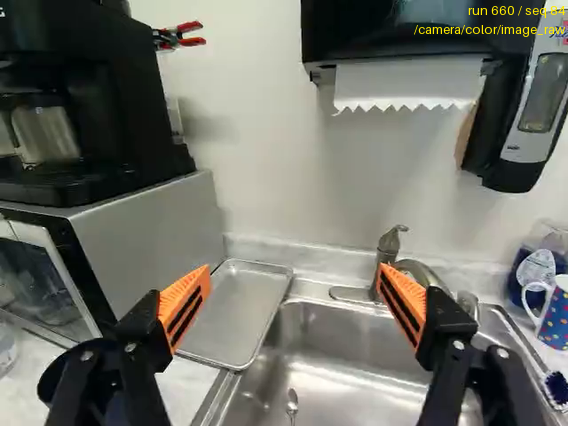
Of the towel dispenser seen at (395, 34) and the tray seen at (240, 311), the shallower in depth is the towel dispenser.
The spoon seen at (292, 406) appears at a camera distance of 52.1 centimetres.
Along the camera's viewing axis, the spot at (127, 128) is 38.2 centimetres out.
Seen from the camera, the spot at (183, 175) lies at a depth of 51.5 centimetres.
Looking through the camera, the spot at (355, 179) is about 56.3 centimetres away.
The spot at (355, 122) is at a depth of 51.0 centimetres.
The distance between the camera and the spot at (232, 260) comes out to 70.8 centimetres.
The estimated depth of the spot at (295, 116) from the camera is 53.6 centimetres.
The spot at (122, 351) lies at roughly 10.0 centimetres from the camera.
